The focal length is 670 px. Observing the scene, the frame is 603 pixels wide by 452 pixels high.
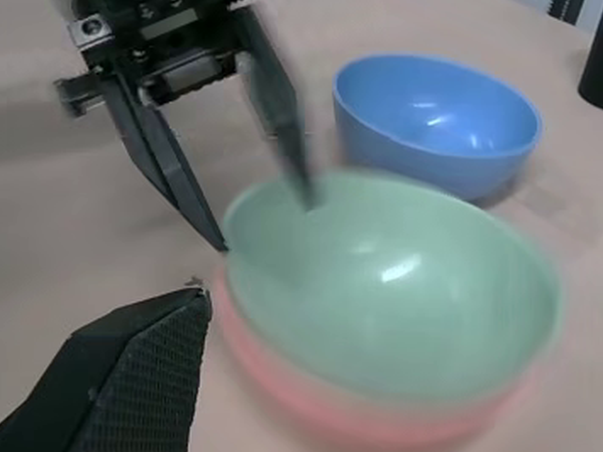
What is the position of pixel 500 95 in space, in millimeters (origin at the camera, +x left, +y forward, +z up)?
(-134, 441, 88)

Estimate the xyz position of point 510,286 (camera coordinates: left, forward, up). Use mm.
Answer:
(-95, 297, -28)

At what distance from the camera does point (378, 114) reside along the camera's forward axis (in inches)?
17.19

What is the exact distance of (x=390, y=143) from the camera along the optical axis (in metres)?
0.360

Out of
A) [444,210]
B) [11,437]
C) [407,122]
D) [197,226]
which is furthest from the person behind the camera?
[407,122]

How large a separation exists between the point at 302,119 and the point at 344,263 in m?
0.094

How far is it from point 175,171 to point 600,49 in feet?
1.465

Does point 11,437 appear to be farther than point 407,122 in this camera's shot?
No

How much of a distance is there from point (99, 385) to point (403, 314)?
250mm

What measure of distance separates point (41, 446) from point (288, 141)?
0.197 metres

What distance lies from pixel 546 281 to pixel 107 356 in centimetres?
24.3

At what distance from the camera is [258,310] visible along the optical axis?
26.8 centimetres

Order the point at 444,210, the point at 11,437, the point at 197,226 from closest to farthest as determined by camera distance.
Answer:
the point at 11,437 → the point at 197,226 → the point at 444,210

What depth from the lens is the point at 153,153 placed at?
0.249 m

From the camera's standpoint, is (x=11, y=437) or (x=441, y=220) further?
(x=441, y=220)

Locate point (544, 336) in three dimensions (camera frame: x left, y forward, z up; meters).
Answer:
(-0.100, 0.265, -0.045)

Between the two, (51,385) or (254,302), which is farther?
(254,302)

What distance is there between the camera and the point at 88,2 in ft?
0.802

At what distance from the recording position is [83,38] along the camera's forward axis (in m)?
0.237

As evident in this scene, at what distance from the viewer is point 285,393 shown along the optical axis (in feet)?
0.838

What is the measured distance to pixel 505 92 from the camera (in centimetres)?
44.0

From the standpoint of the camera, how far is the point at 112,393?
0.071m

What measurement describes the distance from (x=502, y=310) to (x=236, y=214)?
0.413 ft
